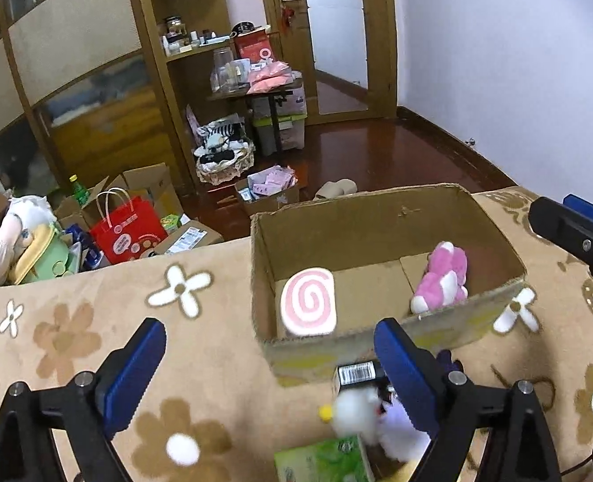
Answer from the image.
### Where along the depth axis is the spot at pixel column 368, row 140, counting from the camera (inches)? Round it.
I'd say 66 inches.

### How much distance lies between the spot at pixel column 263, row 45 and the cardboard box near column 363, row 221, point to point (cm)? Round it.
approx 146 centimetres

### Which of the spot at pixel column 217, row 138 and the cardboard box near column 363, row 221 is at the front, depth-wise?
I'd say the cardboard box near column 363, row 221.

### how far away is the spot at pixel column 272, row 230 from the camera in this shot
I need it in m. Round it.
Looks like 0.29 metres.

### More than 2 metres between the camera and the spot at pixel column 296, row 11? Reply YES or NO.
NO

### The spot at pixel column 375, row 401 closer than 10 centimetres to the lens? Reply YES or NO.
NO

